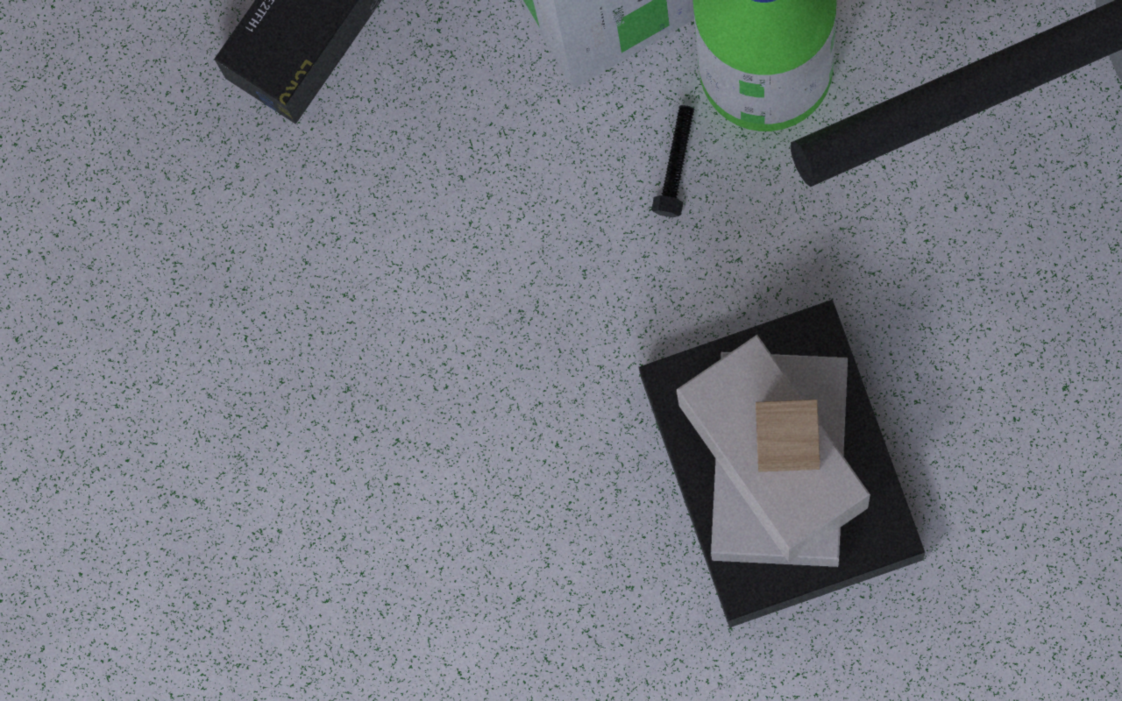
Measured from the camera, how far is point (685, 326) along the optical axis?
174.4cm

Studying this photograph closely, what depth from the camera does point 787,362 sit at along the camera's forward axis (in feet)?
5.506

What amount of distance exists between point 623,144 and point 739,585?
0.225 m

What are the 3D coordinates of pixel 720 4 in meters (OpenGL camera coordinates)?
(0.070, 0.152, -1.624)

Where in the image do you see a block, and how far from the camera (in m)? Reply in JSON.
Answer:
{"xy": [787, 435], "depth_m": 1.599}

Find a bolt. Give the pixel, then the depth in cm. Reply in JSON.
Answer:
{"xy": [675, 166], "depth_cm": 174.9}

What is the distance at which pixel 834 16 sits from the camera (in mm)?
1643

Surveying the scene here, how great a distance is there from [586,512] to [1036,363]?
0.222 metres

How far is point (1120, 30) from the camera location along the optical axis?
1.639 meters

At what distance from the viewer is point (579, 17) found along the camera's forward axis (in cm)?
166.2

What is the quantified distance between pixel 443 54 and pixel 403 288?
0.381ft

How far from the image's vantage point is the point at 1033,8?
1762 mm

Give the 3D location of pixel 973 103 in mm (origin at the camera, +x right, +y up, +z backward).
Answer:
(182, 109, -1625)

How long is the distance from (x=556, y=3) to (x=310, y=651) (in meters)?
0.332

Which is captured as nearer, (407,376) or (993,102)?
(993,102)

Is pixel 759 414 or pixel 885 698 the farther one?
pixel 885 698

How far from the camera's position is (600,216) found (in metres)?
1.756

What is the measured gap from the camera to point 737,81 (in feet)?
5.498
